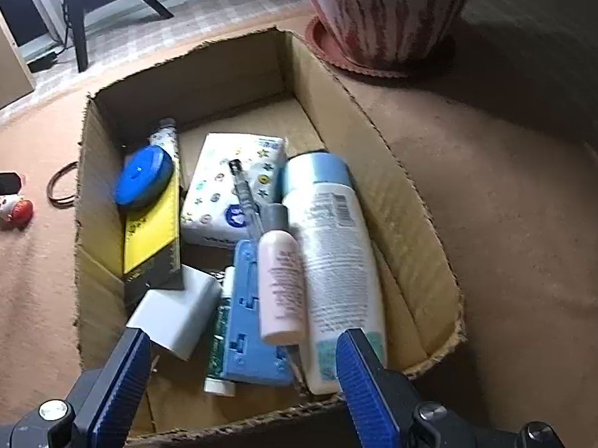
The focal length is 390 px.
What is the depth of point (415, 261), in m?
0.178
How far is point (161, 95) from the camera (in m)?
0.292
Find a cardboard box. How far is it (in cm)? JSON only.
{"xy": [262, 81], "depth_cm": 30.2}
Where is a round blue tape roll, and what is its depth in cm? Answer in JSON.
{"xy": [145, 177], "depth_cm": 24.8}
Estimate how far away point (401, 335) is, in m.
0.191
